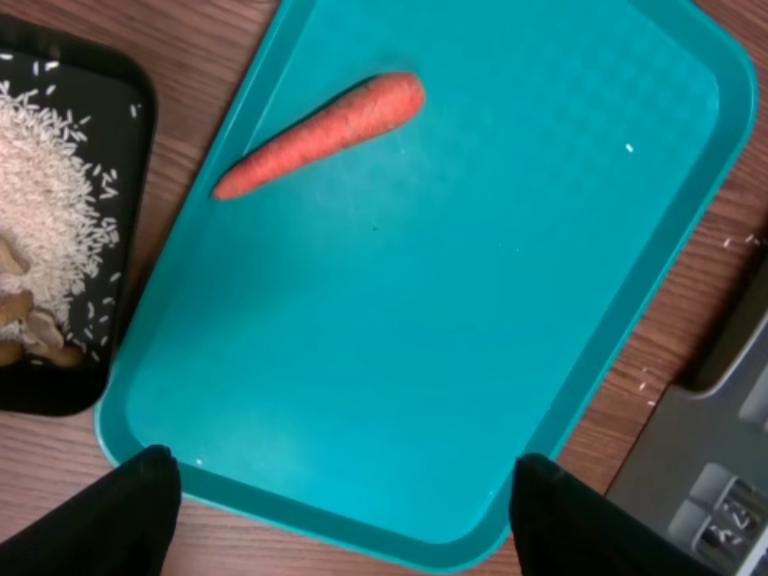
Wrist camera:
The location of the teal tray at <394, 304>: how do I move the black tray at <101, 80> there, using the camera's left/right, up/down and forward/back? right by 6.2 inches, down by 4.7 inches, forward by 2.6 inches
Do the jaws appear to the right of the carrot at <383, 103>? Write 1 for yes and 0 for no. 0
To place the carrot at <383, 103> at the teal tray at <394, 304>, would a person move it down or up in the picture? down
